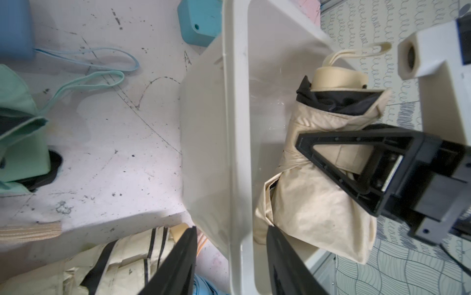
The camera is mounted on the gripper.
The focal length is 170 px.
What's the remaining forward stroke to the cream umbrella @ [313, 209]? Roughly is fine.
6 cm

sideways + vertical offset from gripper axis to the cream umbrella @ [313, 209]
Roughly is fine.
right: 8 cm and down: 4 cm

